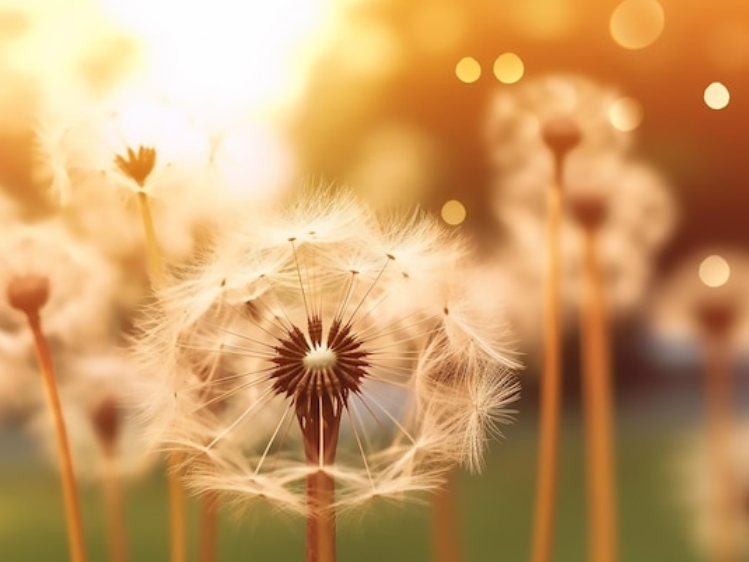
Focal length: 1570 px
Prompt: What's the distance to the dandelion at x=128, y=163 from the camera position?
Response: Roughly 35.3 centimetres from the viewpoint.

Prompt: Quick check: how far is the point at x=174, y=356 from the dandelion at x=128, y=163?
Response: 4.6 centimetres or so.

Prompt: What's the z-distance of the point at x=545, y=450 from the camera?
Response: Its depth is about 35.6 centimetres.

